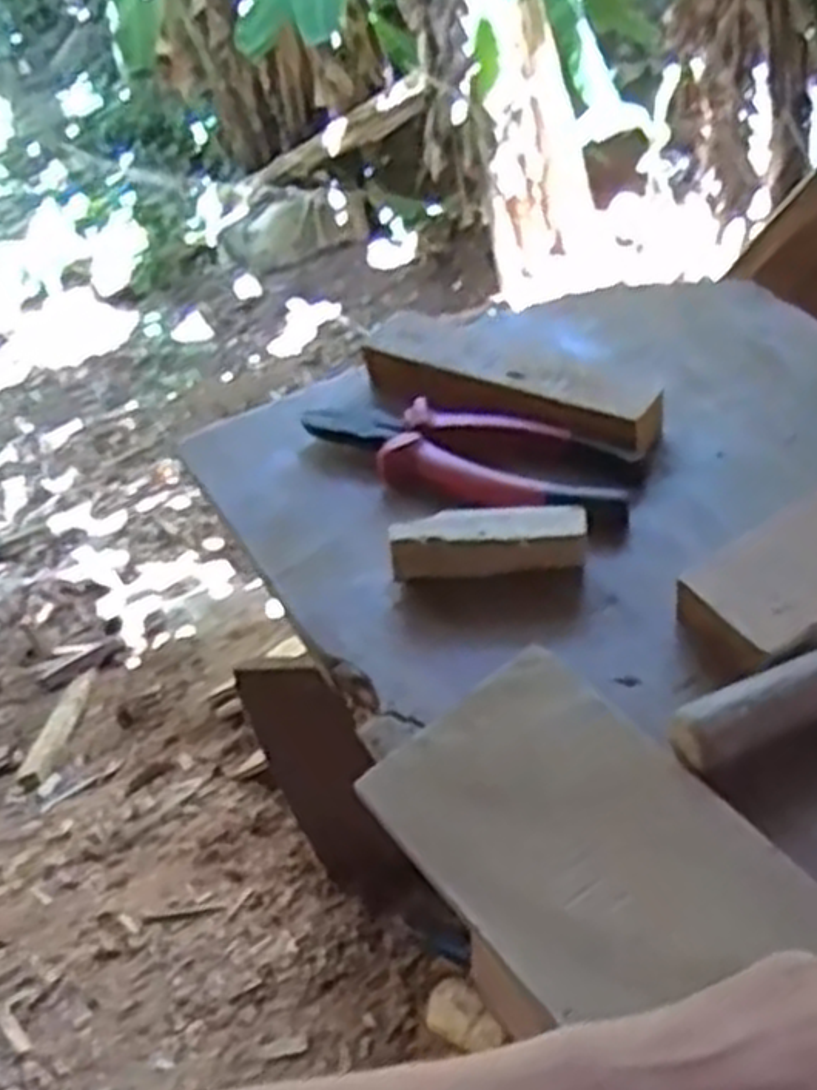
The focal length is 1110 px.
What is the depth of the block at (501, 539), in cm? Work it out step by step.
Opposite edges: (388, 547), (587, 539)
True size across the line of sight ~ 9.3 cm
Size in the image = sqrt((587 - 388)**2 + (547 - 539)**2) = 199 px
Distance from the camera = focal length * true size / size in the image = 1110 * 9.3 / 199 = 51.9 cm
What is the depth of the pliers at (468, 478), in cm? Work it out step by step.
Opposite edges: (302, 421), (640, 482)
True size across the line of sight ~ 17.7 cm
Size in the image = sqrt((640 - 302)**2 + (482 - 421)**2) = 343 px
Distance from the camera = focal length * true size / size in the image = 1110 * 17.7 / 343 = 57.3 cm
